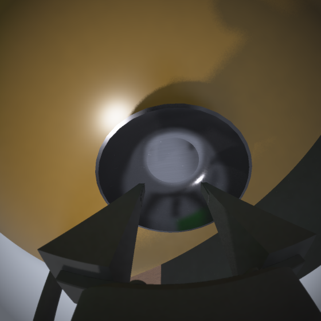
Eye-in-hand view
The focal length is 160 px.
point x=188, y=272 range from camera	63 cm
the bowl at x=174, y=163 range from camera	18 cm
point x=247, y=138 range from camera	16 cm
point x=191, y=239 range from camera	27 cm
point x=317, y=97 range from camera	12 cm
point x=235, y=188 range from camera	15 cm
